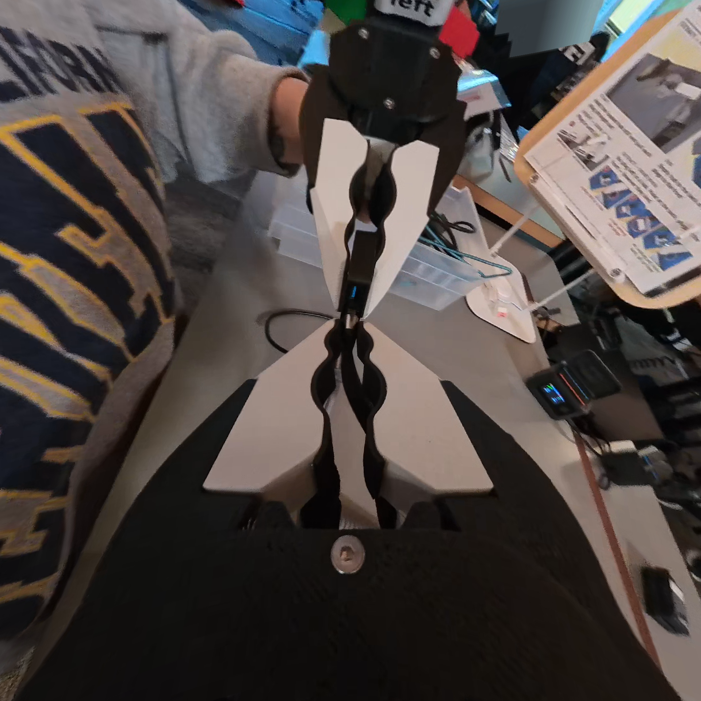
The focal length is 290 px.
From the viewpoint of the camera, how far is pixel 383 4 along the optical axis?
15.2 centimetres

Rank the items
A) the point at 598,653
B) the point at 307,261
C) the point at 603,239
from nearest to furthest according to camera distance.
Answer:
the point at 598,653
the point at 307,261
the point at 603,239

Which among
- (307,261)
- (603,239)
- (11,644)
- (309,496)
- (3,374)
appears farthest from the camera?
(603,239)

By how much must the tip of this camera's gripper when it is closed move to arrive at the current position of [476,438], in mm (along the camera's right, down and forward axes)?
(33, 36, -78)

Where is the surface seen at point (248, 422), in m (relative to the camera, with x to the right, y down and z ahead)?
(-0.028, 0.020, 0.081)

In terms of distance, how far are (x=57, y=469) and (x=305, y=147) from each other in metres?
0.20

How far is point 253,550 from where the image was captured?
5.1cm

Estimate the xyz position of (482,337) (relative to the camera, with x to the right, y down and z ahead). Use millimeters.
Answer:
(222, -22, 496)

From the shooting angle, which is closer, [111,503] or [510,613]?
[510,613]

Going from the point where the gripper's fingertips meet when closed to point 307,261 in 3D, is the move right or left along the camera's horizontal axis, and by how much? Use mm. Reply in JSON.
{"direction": "left", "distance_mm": 58}

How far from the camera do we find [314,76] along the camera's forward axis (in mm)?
159

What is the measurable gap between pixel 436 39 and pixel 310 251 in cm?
23.9

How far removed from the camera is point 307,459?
71mm

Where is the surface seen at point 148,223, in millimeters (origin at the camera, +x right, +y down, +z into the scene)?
(-135, -85, 197)

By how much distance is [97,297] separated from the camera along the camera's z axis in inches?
6.12

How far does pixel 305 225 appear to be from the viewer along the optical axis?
0.34 m

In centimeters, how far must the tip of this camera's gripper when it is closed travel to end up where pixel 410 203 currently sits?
7.3

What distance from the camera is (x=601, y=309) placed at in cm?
224.9

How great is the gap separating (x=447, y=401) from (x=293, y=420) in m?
0.04

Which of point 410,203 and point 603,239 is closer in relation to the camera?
point 410,203

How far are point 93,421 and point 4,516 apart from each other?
53 mm

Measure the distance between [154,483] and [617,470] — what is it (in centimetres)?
62.3

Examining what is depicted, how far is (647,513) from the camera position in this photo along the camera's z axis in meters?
0.47

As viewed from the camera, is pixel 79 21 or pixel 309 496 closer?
pixel 309 496

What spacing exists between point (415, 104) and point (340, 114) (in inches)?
1.62

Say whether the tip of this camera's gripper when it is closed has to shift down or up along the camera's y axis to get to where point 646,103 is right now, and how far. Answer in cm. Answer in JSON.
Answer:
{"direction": "up", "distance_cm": 31.9}

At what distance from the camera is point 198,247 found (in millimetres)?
1196
